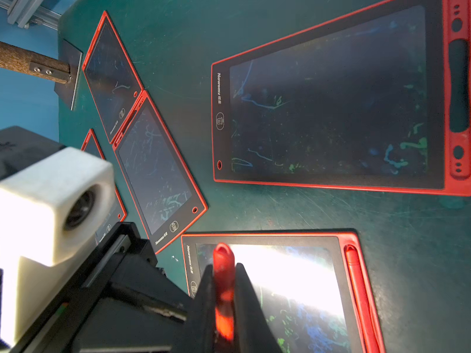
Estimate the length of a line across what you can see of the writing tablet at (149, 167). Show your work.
Actual size ≈ 21.9 cm
Opposite edges: (127, 123), (183, 232)
Size in pixels = sqrt((183 - 127)^2 + (232 - 123)^2) = 123 px
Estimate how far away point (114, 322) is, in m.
0.097
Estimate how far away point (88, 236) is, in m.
0.086
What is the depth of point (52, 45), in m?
0.577
